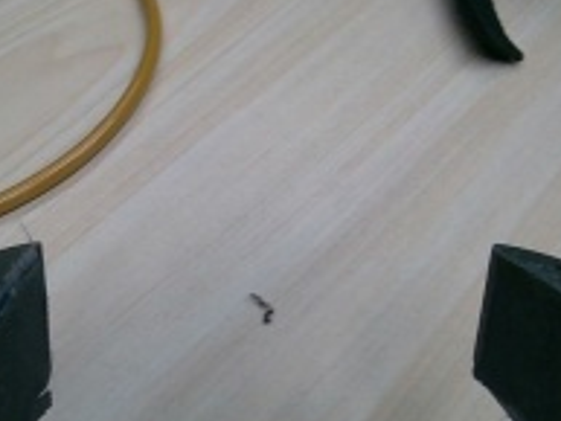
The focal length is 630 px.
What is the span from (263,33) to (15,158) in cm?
9.0

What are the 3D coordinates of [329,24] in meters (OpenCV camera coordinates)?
(0.016, -0.062, 0.216)

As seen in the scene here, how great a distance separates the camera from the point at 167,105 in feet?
0.62

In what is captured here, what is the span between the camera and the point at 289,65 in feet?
0.67

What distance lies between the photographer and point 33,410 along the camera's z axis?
86mm

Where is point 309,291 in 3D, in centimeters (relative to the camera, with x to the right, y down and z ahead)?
(0.7, 2.0, 15.5)

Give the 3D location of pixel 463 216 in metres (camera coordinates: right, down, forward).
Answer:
(0.047, 0.002, 0.172)

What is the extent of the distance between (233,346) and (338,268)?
1.33 inches

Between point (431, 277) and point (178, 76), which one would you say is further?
point (178, 76)

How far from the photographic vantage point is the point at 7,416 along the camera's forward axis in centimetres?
7.7

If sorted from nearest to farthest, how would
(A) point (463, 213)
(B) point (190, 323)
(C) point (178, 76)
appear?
(B) point (190, 323), (A) point (463, 213), (C) point (178, 76)

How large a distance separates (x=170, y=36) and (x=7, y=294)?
5.83 inches

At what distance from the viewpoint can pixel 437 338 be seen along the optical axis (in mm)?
150

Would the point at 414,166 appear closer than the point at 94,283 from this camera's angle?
No

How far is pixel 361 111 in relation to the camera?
0.19 metres

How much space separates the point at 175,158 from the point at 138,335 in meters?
0.06

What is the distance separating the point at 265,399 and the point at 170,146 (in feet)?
0.26

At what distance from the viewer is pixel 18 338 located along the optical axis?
0.266ft

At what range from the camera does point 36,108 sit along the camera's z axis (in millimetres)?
187

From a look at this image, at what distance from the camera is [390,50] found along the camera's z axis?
20.9 cm

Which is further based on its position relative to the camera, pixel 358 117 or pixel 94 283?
pixel 358 117

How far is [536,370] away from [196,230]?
0.316ft

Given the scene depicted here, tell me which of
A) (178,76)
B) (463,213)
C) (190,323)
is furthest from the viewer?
(178,76)
